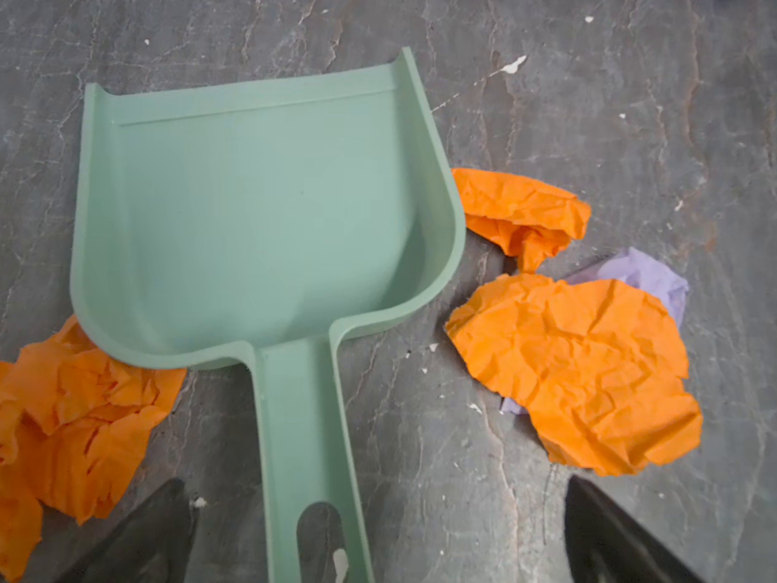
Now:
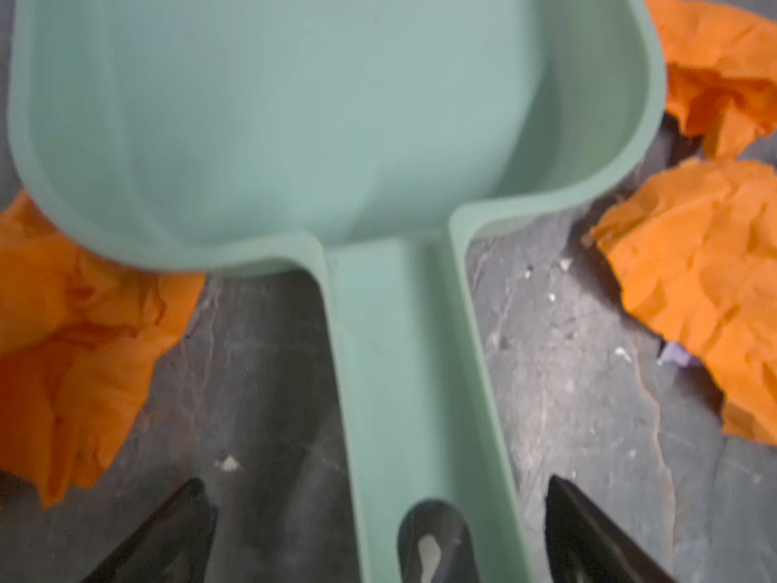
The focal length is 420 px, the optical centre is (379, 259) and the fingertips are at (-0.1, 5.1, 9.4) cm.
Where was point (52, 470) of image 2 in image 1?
[82, 504]
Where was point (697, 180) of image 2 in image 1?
[505, 288]
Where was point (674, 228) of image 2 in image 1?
[494, 320]
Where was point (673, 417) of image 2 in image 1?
[513, 451]
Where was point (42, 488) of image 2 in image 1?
[77, 517]
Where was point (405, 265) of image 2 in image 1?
[309, 356]
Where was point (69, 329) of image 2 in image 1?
[97, 409]
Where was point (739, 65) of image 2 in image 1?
[525, 215]
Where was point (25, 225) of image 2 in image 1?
[72, 344]
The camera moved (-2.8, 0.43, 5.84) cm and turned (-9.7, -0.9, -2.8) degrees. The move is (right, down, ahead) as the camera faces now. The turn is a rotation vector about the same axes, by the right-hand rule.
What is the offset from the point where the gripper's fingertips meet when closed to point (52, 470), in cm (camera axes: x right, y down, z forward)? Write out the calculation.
Same point in image 1: (82, 504)
Lens distortion: small, but non-square pixels can throw off triangulation
Estimated depth ≈ 8.7 cm
Right of the camera ≈ -6.8 cm
Down from the camera ≈ 4.1 cm
Offset = (right, down, depth) - fingertips = (-6.8, 4.1, 8.7) - (-0.1, 5.1, 9.4) = (-6.7, -1.0, -0.7) cm
Would closing now pinch that exact spot? no
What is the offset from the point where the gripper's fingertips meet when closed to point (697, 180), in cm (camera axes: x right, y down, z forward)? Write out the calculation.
Same point in image 1: (505, 288)
Lens distortion: small
Without the rotation = (505, 288) rotated by (9.7, 0.9, 2.8) degrees = (513, 223)
Disparity in x = 513 - 697 = -184 px
Pixels from centre = 513 - 379 = 134 px
Depth = (focal length * move right - pixels from centre * move ahead) / disparity = (420 * (-2.8) - 134 * 5.84) / (-184) = (-1176 - 782.56) / (-184) = -1958.56 / (-184) = 10.6 cm
Right of the camera = (x - centre x) * depth / focal length = (697 - 379) * 10.6 / 420 = 8.0 cm
Down from the camera = (y - centre y) * depth / focal length = (180 - 259) * 10.6 / 420 = -2.0 cm
Offset = (right, down, depth) - fingertips = (8.0, -2.0, 10.6) - (-0.1, 5.1, 9.4) = (8.1, -7.1, 1.2) cm
Would closing now pinch that exact spot? no
